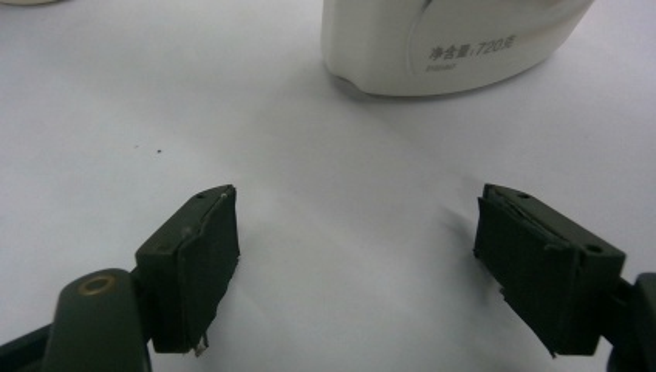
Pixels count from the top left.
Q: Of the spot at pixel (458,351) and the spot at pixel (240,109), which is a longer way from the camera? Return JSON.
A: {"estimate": "spot at pixel (240,109)"}
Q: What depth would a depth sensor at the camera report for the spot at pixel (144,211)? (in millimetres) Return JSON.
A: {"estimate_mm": 113}
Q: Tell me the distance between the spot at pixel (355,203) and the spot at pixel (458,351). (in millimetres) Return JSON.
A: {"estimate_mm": 52}
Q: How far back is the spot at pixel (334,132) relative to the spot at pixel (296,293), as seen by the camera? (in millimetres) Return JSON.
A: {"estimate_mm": 24}
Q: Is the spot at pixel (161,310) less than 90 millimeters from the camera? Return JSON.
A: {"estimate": true}
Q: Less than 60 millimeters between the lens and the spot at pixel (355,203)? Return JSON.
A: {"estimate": false}
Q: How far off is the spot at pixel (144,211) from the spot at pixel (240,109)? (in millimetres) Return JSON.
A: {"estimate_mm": 51}
